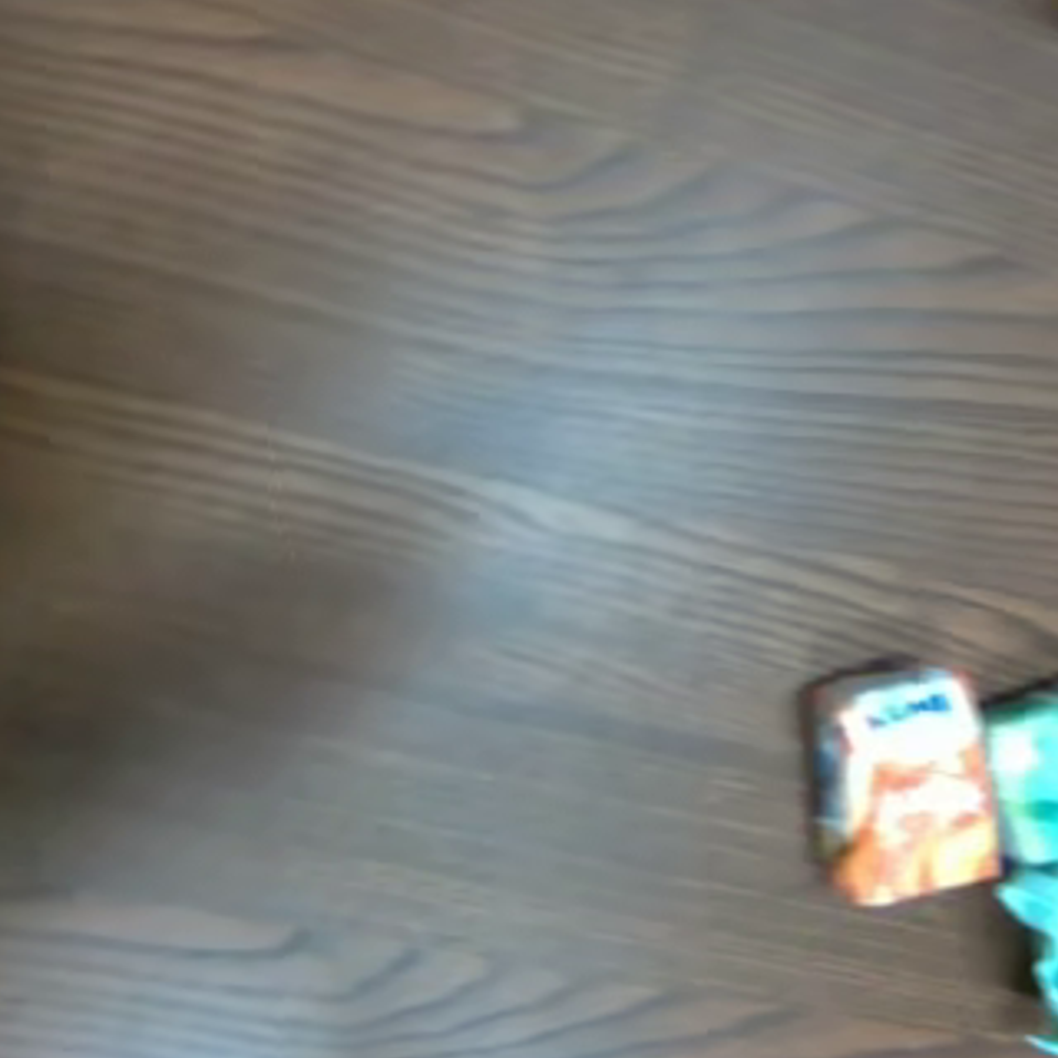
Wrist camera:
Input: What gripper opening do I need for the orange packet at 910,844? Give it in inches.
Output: Approx. 2.2 inches.
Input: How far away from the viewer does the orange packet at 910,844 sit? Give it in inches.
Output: Approx. 14.2 inches.
